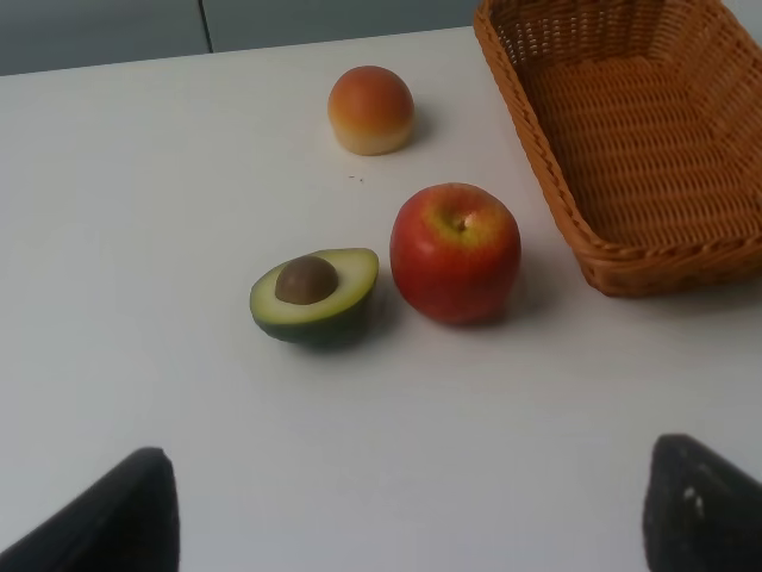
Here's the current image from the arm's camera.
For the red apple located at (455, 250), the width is 3.1 inches.
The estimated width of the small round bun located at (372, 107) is 2.6 inches.
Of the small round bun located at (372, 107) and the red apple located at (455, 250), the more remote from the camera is the small round bun.
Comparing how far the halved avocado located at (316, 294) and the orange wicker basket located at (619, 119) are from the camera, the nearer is the halved avocado.
